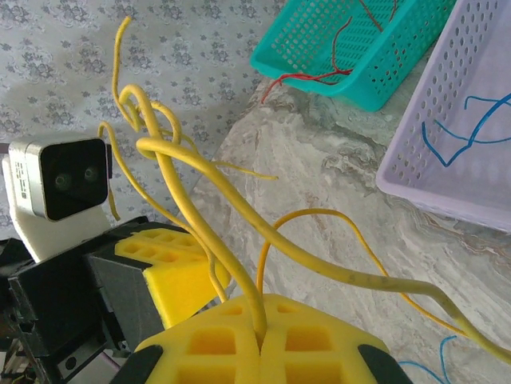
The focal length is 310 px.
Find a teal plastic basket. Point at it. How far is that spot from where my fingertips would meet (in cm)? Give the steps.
Where the fingertips would meet: pixel (260, 310), depth ≈ 9.3 cm
Teal plastic basket: pixel (295, 46), depth ≈ 55.3 cm
Forward = object depth − fingertip depth = 55.3 − 9.3 = 46.0 cm
Right of the fingertips ≈ 6.9 cm
Down from the fingertips ≈ -29.6 cm
Distance = √(forward² + right² + down²) = √(46.0² + 6.9² + (-29.6)²) = 55.1 cm
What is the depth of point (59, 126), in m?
0.586
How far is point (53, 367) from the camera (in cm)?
15.6
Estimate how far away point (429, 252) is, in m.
0.319
